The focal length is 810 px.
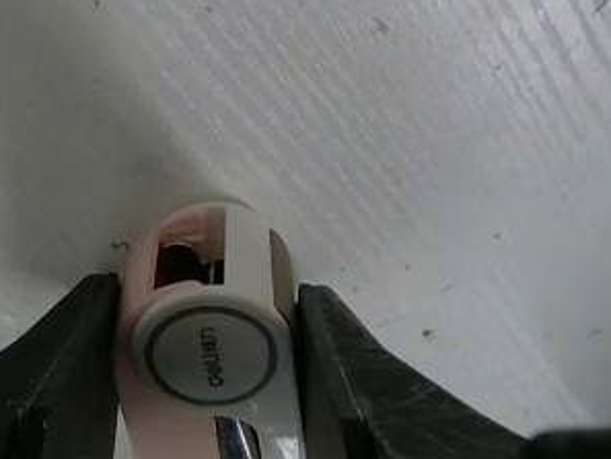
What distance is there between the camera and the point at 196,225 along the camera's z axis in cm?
13.6

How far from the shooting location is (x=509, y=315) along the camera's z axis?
6.71 inches

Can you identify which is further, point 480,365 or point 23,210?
point 480,365

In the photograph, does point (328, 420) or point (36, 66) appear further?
point (36, 66)

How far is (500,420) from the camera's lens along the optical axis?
7.27 inches

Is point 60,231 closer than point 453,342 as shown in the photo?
Yes

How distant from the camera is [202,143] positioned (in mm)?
138

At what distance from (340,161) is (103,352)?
5.4cm

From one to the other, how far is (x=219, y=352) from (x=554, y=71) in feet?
0.253

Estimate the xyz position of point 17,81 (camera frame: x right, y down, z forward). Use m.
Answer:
(-0.047, -0.024, 0.127)

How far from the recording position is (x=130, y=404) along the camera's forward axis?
13.2cm

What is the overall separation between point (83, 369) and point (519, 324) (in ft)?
0.328

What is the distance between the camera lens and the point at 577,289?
17.1 centimetres

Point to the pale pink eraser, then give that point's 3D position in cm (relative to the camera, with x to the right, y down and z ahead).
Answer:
(206, 383), at (-1.6, 2.5, 12.8)

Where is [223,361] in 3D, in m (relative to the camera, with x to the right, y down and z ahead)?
(-0.013, 0.021, 0.126)

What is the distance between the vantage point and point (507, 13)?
0.453 feet

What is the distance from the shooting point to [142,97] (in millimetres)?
132

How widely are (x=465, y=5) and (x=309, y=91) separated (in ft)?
0.098
